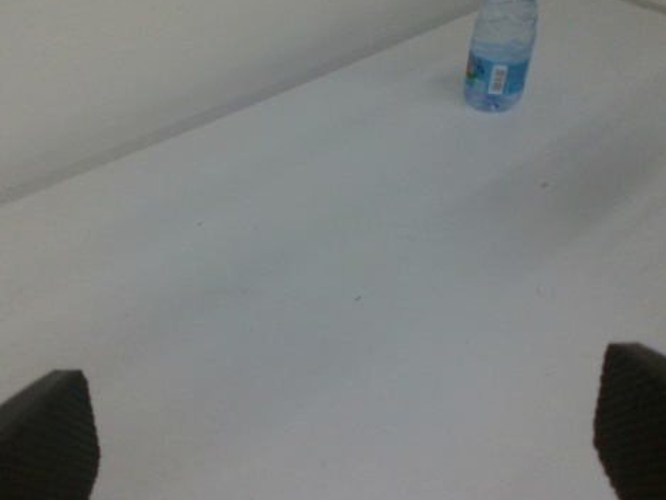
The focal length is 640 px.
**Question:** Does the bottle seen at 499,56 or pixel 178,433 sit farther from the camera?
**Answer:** the bottle seen at 499,56

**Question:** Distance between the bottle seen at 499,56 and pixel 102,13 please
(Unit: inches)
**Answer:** 15.8 in

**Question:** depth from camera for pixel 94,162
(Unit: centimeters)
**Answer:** 69.9 cm

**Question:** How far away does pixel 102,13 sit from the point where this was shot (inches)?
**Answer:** 24.1 in

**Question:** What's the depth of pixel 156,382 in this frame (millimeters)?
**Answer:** 468 mm

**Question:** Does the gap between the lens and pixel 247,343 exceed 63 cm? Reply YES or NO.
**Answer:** NO

